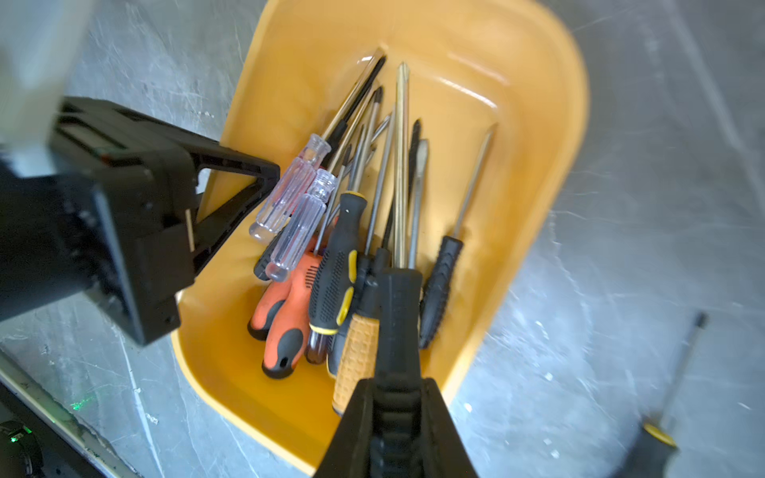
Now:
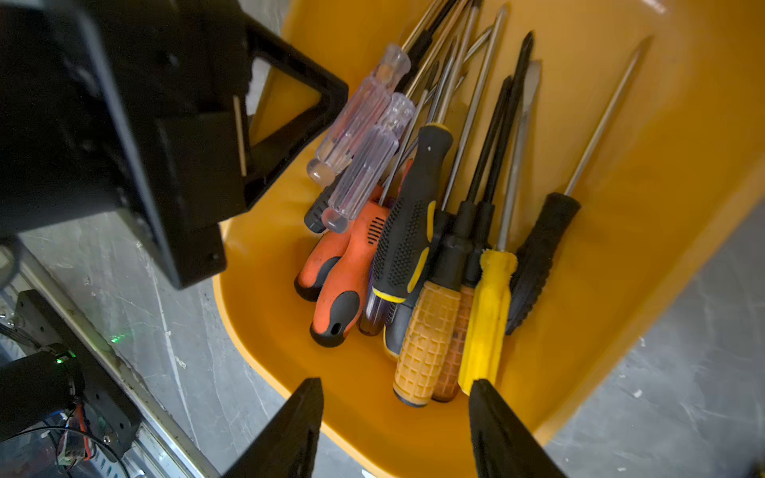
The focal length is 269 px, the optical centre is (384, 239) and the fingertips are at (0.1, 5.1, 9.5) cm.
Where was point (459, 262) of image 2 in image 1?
[376, 296]
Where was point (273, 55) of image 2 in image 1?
[214, 163]
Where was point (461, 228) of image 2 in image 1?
[377, 269]
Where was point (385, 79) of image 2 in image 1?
[311, 159]
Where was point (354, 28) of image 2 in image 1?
[284, 122]
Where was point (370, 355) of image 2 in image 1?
[316, 380]
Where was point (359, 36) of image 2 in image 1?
[288, 127]
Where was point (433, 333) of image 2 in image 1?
[359, 355]
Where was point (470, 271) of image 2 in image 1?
[390, 301]
